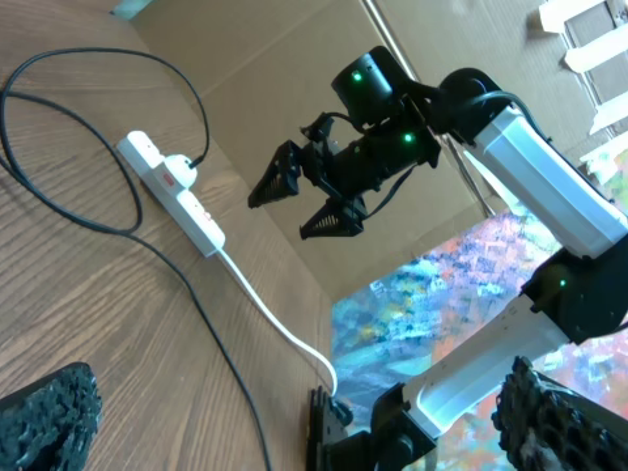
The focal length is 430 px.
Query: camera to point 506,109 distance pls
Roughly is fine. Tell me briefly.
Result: From the lens, point 506,109 is about 43 centimeters away.
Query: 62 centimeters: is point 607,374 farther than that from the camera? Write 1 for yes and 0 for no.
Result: 1
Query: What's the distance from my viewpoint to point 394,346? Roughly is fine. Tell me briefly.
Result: From the lens, point 394,346 is about 117 centimeters away.
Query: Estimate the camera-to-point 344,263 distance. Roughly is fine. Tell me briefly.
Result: The distance from the camera to point 344,263 is 106 centimeters.
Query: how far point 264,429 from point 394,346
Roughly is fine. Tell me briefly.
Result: Going straight from point 264,429 to point 394,346 covers 70 centimeters.
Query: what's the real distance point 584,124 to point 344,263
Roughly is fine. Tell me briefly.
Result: The 3D distance between point 584,124 and point 344,263 comes to 62 centimeters.
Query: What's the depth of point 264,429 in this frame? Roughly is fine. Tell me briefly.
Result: The distance from the camera to point 264,429 is 52 centimeters.
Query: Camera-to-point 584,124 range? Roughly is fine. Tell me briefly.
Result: Along the camera's viewing axis, point 584,124 is 93 centimeters out.
